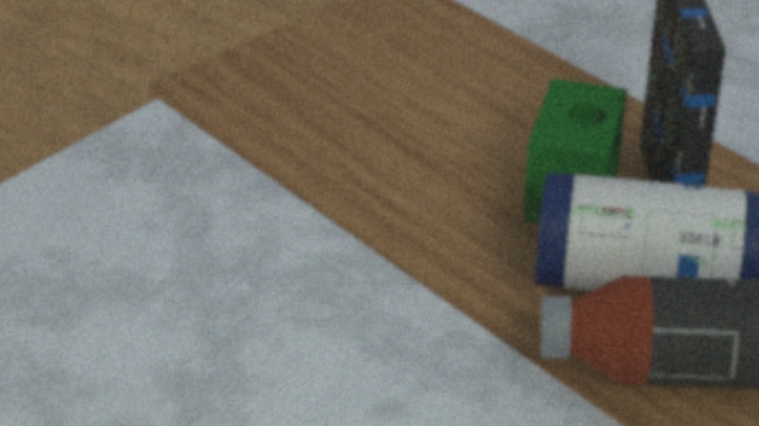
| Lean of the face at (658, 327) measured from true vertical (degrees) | 45 |
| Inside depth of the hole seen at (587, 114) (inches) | 0.4 |
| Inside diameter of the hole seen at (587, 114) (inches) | 0.9 |
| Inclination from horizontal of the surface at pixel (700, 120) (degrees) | 90 |
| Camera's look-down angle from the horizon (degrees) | 37 |
